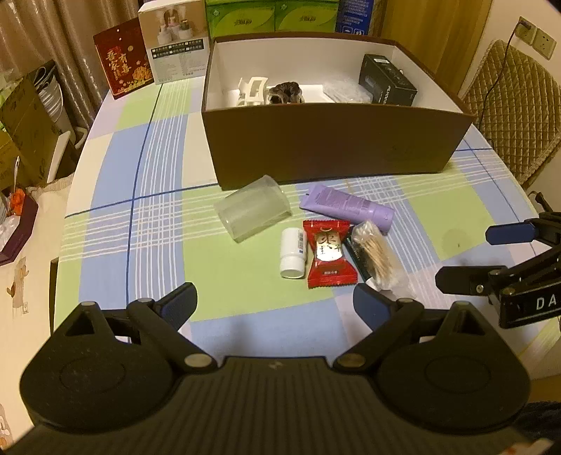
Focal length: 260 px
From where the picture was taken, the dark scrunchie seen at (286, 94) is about 0.359 metres away.
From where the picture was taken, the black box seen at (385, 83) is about 0.340 metres away.
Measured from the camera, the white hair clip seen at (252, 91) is 0.371 metres away.
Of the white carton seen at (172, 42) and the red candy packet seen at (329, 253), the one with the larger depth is the white carton.
